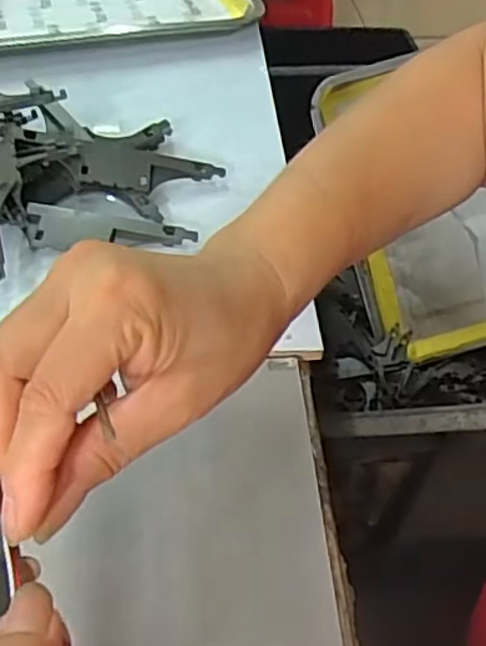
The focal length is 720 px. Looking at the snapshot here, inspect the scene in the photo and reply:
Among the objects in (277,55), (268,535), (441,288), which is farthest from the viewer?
(277,55)

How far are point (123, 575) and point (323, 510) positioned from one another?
9.1cm

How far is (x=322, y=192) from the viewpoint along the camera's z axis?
301 millimetres

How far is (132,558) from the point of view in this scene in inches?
11.64

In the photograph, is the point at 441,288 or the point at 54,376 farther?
the point at 441,288

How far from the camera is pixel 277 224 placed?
287mm

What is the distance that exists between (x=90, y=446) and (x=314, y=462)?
0.444ft

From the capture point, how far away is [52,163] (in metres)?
0.434

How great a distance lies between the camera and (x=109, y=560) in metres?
0.292

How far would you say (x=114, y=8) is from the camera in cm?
64.1

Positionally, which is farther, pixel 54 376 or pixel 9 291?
pixel 9 291

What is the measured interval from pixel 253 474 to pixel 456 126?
0.188m

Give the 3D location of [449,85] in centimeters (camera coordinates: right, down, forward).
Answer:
(9.9, -11.5, 34.2)

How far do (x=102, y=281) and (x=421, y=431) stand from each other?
14.14 inches

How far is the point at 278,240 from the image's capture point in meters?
0.284

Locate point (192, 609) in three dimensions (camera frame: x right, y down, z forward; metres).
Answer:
(-0.020, 0.115, 0.289)

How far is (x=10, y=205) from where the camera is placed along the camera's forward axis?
39.8 centimetres

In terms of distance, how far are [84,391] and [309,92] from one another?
0.690 meters

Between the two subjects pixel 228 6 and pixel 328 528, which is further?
pixel 228 6

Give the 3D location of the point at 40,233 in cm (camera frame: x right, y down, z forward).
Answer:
(-11.5, -5.1, 40.8)

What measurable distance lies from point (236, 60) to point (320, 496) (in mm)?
398

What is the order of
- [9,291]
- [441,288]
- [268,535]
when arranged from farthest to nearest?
[441,288], [9,291], [268,535]

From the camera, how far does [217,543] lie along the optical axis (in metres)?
0.306
